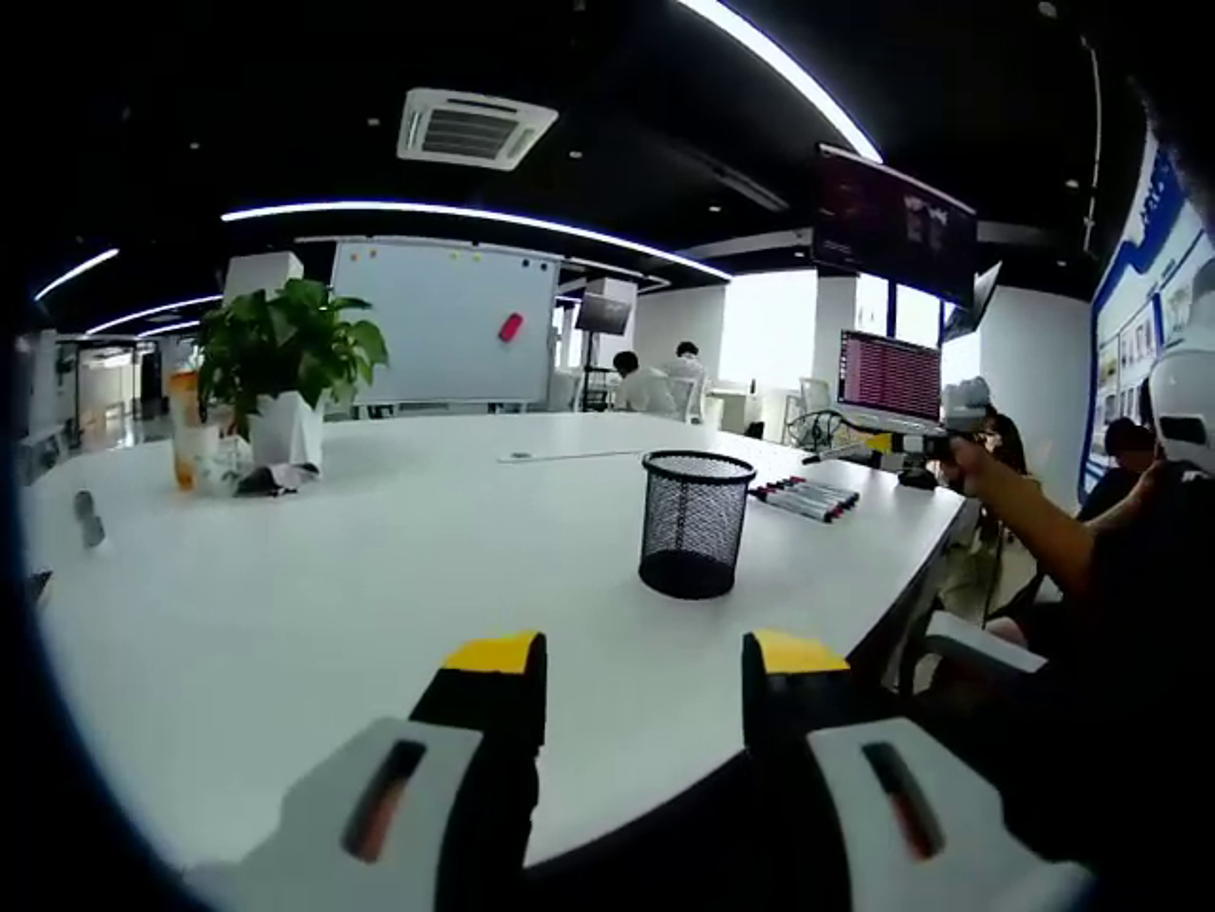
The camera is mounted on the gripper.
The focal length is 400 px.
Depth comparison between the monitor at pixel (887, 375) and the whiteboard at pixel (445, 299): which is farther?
whiteboard

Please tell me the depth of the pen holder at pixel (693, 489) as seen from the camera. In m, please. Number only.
0.276

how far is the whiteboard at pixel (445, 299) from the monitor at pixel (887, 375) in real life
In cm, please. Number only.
148.1

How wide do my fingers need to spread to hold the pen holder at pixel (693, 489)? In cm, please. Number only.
7.4

